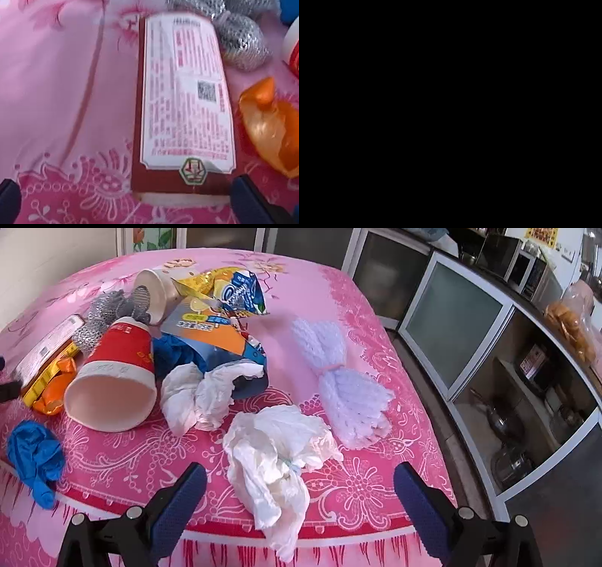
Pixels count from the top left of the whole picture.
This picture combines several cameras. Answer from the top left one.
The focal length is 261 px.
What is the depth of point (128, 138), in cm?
16.2
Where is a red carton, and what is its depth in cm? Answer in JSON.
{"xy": [182, 108], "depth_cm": 12.8}
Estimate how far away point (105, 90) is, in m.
0.185
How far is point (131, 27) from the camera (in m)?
0.227
